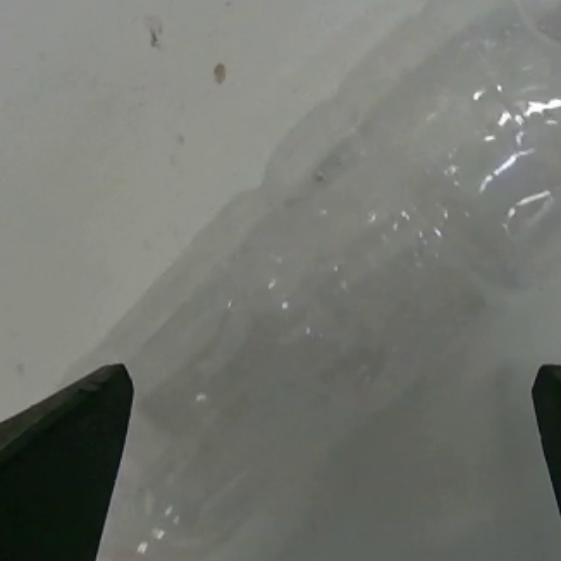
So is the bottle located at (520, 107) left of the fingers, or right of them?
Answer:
right
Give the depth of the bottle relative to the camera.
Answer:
~0.176m
